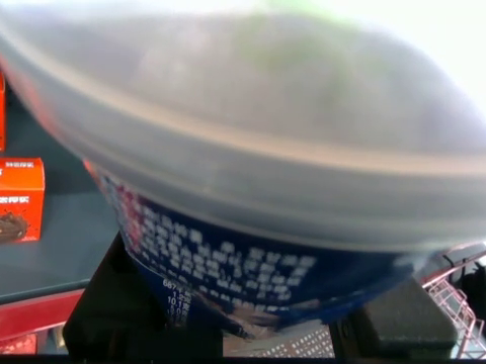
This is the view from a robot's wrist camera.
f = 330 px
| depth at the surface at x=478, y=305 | 198.4 cm. |
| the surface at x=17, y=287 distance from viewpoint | 31.5 cm. |
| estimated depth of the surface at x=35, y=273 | 33.1 cm. |
